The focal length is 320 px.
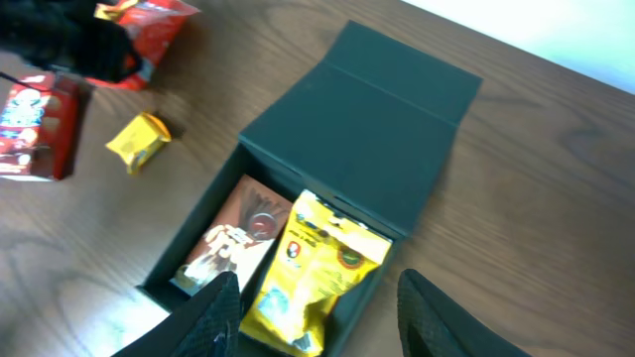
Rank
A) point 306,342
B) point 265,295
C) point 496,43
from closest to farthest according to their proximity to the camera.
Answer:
point 306,342, point 265,295, point 496,43

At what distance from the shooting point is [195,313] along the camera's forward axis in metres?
0.067

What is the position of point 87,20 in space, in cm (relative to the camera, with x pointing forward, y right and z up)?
(34.0, -24.2, 16.7)

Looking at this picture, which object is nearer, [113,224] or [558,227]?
[558,227]

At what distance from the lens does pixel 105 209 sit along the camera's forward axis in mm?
424

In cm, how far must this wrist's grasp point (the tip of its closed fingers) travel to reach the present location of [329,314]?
28.6

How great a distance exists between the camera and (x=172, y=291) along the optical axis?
343 mm

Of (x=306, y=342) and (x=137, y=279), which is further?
(x=137, y=279)

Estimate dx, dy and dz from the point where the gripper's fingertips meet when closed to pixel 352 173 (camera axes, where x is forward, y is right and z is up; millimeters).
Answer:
(237, 39, 39)

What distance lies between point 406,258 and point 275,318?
16.2cm

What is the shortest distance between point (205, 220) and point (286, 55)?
254 millimetres

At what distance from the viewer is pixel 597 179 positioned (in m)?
0.375

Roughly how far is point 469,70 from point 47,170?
573 millimetres

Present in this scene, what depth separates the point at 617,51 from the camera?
37.4cm

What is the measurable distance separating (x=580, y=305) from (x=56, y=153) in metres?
0.664

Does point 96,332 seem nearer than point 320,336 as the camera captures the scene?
No

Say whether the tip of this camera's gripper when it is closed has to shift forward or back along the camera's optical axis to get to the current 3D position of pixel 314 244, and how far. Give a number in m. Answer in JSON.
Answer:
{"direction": "forward", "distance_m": 0.245}

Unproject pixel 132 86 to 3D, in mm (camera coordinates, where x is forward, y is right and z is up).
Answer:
(440, -251, 124)

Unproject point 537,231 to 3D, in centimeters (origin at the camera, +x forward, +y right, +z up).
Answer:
(36.7, 25.6, -6.3)

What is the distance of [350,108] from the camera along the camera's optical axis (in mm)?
393

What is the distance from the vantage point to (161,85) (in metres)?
0.462

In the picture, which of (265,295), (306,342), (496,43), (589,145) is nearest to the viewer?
(306,342)

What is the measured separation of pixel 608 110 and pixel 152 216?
0.589 metres

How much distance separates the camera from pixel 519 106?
40.5cm

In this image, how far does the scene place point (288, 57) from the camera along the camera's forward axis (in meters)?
0.454

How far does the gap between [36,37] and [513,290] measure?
536 millimetres

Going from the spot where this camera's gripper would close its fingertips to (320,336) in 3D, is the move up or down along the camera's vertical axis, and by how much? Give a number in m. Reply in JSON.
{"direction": "down", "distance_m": 0.132}
